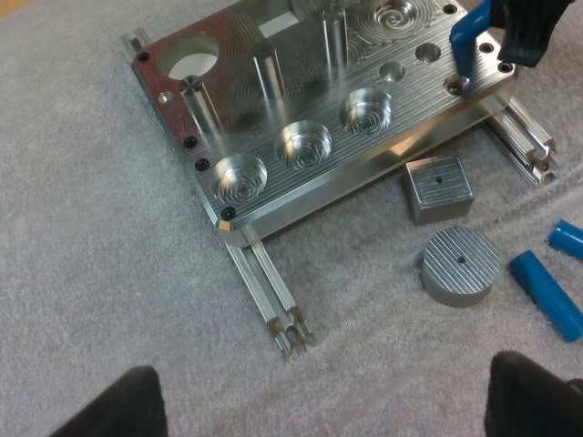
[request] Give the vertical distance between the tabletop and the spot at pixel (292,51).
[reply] roughly 6 cm
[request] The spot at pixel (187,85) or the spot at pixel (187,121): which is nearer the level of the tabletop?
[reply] the spot at pixel (187,121)
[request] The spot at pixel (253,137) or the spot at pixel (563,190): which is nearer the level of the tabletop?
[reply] the spot at pixel (563,190)
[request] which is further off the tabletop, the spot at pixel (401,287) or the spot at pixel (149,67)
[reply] the spot at pixel (149,67)
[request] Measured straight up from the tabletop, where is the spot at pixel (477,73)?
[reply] roughly 6 cm
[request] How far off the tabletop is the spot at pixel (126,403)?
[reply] roughly 30 cm
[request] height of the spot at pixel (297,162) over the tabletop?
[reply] roughly 5 cm
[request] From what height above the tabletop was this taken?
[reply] roughly 38 cm
